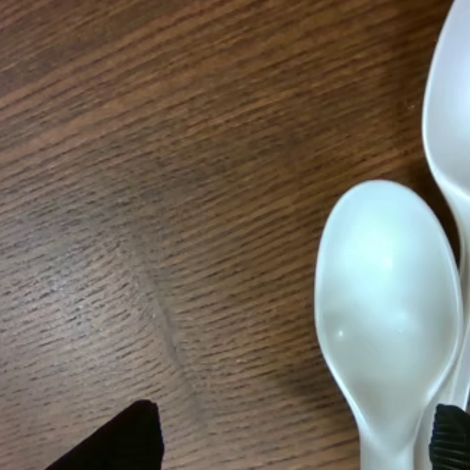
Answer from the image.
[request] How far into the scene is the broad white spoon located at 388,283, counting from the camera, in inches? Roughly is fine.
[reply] 4 in.
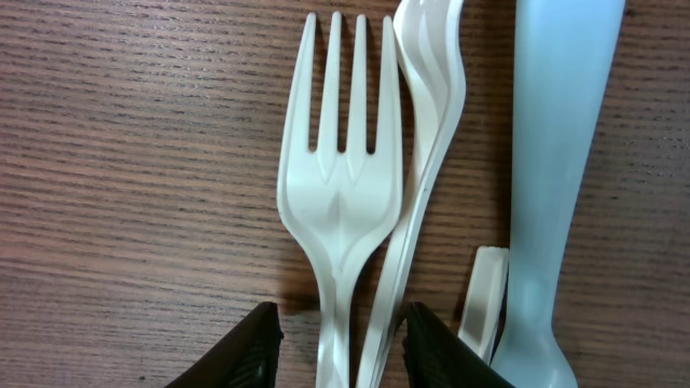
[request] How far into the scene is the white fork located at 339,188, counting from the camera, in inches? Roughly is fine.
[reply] 3 in.
